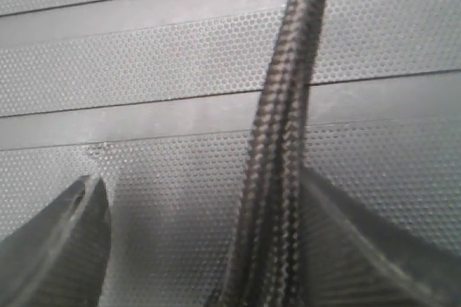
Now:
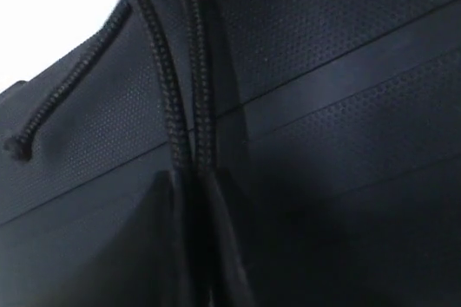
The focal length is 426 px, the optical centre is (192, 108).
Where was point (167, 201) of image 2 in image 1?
on the gripper
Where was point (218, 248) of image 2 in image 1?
on the gripper
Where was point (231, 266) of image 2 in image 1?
on the gripper
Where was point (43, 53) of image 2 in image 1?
out of view
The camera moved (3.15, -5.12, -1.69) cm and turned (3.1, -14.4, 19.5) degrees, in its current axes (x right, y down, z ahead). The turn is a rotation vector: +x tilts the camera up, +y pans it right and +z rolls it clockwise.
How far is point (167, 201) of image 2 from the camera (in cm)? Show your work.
Match in image 1: it moves with the camera, so can't triangulate
Estimated depth ≈ 9.6 cm
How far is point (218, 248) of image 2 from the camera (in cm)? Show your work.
Match in image 1: it moves with the camera, so can't triangulate
Estimated depth ≈ 7.5 cm
